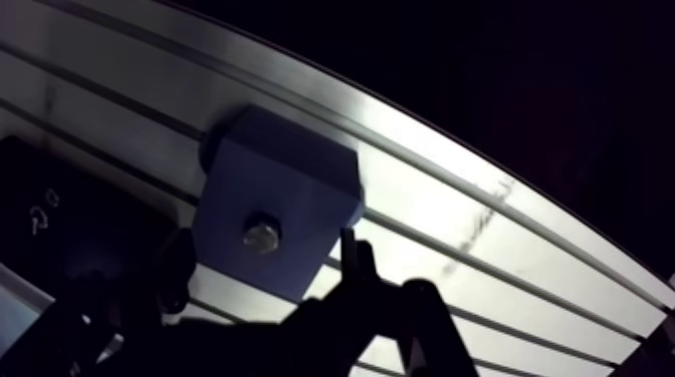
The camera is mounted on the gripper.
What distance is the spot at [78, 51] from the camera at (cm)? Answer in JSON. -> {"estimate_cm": 21.9}
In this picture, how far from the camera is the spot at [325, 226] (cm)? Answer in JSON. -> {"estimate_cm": 19.5}
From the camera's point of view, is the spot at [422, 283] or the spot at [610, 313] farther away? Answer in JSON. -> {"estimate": "spot at [610, 313]"}
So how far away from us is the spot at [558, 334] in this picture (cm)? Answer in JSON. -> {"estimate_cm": 32.9}
